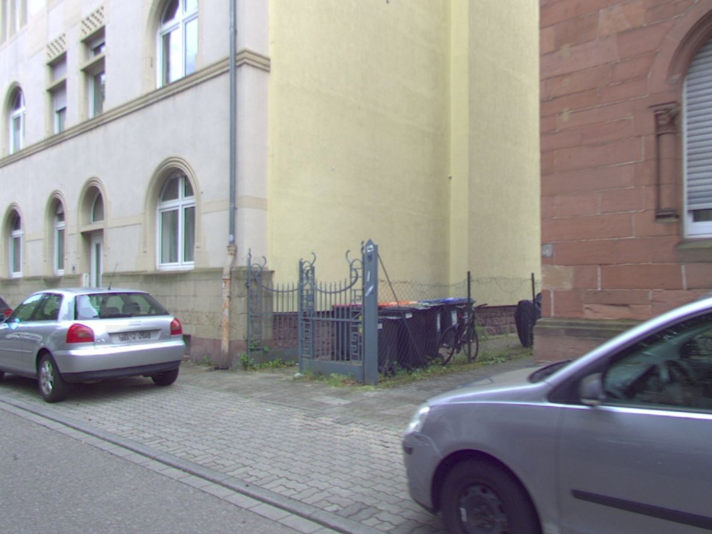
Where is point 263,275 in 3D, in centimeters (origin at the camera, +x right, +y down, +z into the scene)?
(-161, 15, 1023)

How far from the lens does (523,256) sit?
52.8ft

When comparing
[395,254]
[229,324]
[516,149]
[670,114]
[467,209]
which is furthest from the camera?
[516,149]

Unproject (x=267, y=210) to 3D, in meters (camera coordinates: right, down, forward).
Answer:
(-1.56, -0.98, 10.40)

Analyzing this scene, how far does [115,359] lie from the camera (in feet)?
24.5

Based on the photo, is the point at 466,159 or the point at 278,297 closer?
the point at 278,297

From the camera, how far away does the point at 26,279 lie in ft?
56.1

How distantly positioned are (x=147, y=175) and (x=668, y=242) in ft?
34.1

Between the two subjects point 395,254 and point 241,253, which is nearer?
point 241,253

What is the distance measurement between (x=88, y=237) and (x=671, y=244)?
44.5 ft

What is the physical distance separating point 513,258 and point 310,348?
7.41 meters

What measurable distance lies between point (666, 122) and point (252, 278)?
22.3ft

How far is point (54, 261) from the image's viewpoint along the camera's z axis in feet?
53.9

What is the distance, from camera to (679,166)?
552cm

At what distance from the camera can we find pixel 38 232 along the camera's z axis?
16.8 m

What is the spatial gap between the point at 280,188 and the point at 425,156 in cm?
456

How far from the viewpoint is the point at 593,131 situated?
596cm

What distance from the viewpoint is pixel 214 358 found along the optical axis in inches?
412

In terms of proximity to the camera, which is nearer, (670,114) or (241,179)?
(670,114)

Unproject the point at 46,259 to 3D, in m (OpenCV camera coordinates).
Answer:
(-8.44, -0.20, 16.30)

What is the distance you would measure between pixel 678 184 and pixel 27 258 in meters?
17.3

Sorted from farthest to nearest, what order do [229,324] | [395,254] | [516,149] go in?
[516,149] → [395,254] → [229,324]

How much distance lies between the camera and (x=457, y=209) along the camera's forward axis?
14.3 meters
